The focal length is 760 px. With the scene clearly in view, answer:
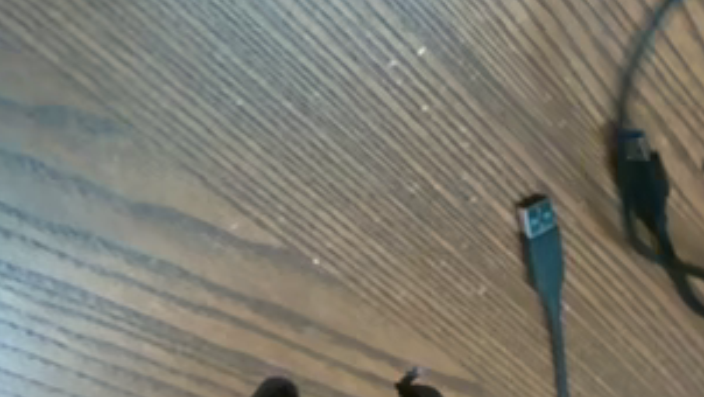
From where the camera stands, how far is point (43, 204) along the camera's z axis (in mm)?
229

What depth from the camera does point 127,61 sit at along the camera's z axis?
0.725 ft

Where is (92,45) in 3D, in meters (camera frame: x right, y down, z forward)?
(-0.075, -0.044, 0.216)

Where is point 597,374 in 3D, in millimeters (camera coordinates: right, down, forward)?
(105, 75, 328)

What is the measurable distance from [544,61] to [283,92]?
9.4cm

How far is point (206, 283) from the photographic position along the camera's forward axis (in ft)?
0.837

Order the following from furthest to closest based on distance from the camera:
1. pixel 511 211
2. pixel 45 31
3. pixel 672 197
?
1. pixel 672 197
2. pixel 511 211
3. pixel 45 31

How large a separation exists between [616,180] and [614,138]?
0.018 metres

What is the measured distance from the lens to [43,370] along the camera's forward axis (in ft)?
0.816

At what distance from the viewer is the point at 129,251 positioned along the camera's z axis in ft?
0.796

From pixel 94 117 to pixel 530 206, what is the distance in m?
0.156

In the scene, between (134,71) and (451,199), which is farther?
(451,199)

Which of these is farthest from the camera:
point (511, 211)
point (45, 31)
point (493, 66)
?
point (511, 211)

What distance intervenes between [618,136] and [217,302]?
16.0 cm

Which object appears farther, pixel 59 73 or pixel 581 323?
pixel 581 323

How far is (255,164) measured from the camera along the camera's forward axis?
9.64 inches

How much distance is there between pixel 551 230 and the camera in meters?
0.289

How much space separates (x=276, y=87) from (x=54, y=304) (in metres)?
0.098

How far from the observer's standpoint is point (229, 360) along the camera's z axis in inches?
10.59

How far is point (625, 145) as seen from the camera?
288mm

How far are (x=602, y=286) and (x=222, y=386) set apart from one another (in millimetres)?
156

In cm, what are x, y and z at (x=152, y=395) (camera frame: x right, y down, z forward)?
(-6.8, 6.7, 26.5)

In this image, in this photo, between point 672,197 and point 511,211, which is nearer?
point 511,211
